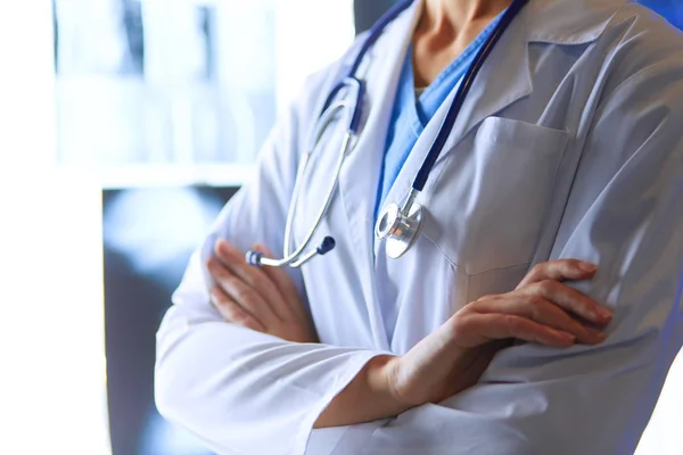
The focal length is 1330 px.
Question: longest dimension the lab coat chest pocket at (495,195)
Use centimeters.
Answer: 12.0

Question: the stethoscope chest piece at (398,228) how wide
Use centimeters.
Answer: 4.3

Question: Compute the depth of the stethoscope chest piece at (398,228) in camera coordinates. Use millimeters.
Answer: 1009

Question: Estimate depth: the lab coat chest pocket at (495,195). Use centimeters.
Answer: 99.7

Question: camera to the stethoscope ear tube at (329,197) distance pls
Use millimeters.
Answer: 1105

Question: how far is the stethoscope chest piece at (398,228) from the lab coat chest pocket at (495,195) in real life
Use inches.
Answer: 3.0

